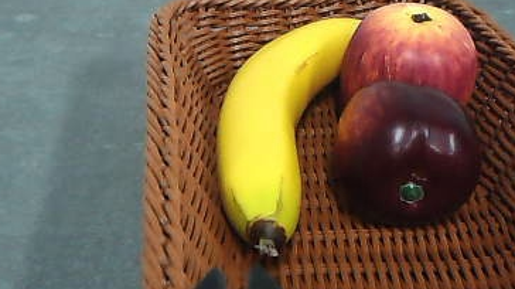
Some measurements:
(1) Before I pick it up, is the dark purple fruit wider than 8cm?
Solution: nope
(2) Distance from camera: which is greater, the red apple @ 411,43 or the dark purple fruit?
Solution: The red apple is further away.
